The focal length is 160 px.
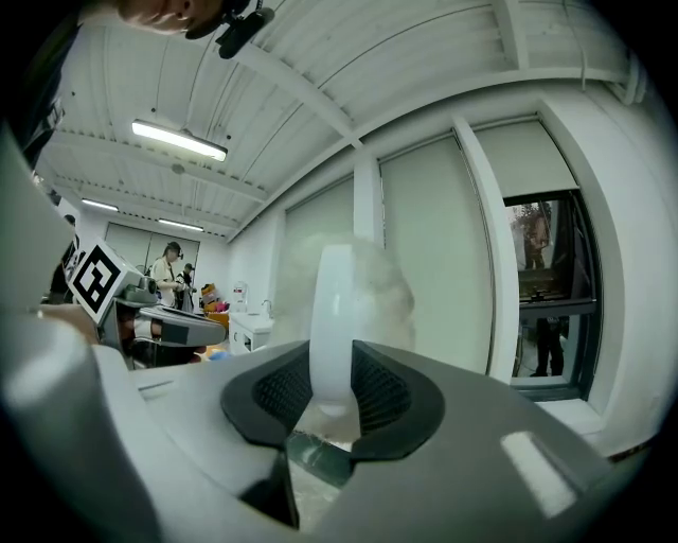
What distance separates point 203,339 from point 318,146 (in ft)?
7.552

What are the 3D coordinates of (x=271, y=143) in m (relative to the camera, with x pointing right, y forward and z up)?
(-0.869, 1.684, 1.600)

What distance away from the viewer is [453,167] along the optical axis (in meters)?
1.029

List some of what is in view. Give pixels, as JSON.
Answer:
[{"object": "white handle", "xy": [333, 328]}]

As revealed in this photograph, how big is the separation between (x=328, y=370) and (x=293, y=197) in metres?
2.707

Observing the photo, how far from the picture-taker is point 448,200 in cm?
105.5

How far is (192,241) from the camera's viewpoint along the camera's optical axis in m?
4.481

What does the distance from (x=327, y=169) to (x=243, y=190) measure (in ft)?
5.364

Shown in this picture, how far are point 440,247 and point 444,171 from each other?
0.676 metres

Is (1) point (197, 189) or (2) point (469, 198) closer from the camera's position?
(2) point (469, 198)

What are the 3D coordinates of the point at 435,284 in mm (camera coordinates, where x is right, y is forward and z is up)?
(707, 1060, -128)

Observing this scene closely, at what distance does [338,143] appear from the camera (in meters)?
1.513

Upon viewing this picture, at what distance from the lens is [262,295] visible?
2.613m

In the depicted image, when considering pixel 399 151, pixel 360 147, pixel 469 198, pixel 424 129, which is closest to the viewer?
pixel 469 198

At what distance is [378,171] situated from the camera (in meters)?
1.528

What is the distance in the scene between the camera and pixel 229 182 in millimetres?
2233

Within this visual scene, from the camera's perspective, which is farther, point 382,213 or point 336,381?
point 382,213

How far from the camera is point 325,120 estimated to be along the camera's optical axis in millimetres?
1230
